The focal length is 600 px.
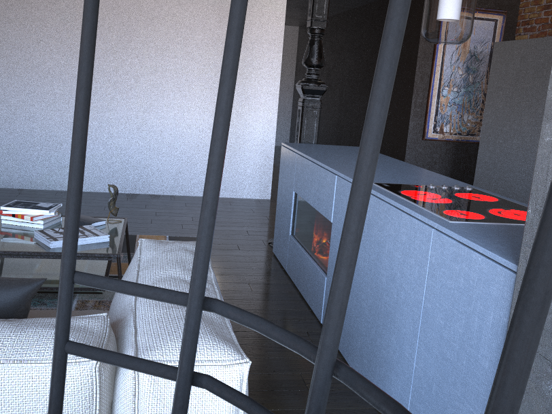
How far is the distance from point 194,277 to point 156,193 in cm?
610

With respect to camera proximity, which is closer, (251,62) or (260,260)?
(260,260)

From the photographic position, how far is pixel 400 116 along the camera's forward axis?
277 inches

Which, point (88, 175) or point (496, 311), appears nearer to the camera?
point (496, 311)

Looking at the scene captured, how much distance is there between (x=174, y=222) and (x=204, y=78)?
1.80 m

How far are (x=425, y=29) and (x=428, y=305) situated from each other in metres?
1.10

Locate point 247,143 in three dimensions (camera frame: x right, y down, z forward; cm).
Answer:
(-31, -68, 649)

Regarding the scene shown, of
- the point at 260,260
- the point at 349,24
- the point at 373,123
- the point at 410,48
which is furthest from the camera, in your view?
the point at 349,24

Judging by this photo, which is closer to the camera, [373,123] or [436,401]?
[373,123]

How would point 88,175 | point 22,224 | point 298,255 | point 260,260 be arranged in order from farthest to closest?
point 88,175, point 260,260, point 298,255, point 22,224

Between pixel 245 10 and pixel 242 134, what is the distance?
6079 millimetres

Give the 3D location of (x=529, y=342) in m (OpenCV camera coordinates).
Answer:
(0.10, 0.05, 0.24)

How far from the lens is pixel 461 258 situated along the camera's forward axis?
6.04 feet

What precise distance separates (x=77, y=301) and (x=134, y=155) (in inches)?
127

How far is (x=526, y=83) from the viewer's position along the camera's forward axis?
5.41 m

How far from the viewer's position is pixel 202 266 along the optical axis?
43 cm

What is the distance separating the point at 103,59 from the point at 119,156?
1.00 metres

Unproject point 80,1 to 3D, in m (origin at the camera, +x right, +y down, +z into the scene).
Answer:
(-1.93, -2.03, 5.86)

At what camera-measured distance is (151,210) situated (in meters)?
5.64

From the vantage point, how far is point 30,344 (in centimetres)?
130

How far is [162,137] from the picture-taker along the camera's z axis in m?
6.29

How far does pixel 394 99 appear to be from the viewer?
7.23m

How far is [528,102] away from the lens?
537cm
